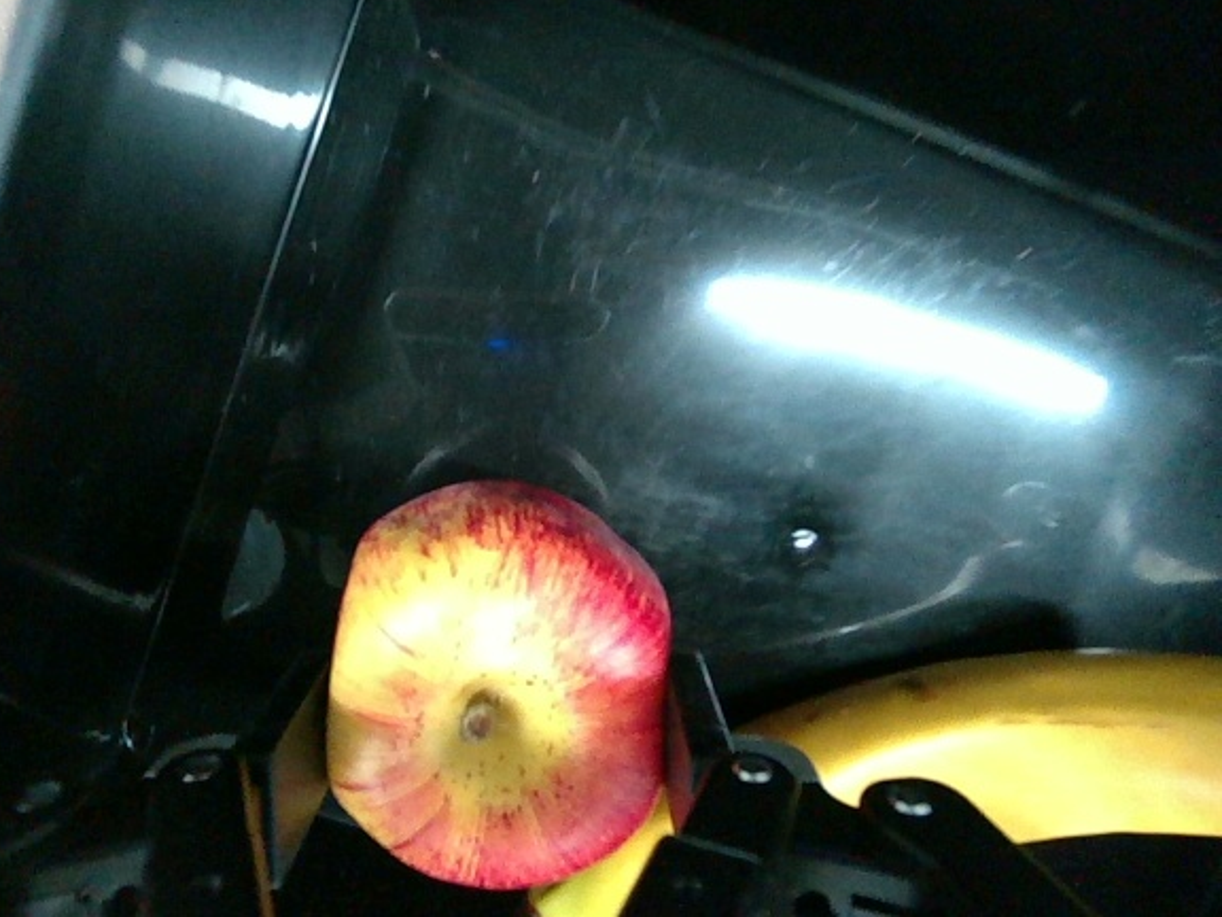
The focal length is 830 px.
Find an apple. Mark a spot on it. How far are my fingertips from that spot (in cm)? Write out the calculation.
Where the fingertips would meet: at (498, 727), depth: about 16.4 cm
Apple: at (503, 652), depth: about 13.7 cm
Ahead = object depth - fingertip depth = 13.7 - 16.4 = -2.7 cm
Right of the fingertips: about 0.3 cm
Down from the fingertips: about -2.3 cm
Straight-line distance = sqrt(ahead^2 + right^2 + down^2) = sqrt((-2.7)^2 + 0.3^2 + (-2.3)^2) = 3.6 cm
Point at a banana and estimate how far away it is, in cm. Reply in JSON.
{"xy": [1063, 741], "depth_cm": 18.2}
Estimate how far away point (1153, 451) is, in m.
0.211
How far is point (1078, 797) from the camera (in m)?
0.182
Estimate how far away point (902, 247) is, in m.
0.202
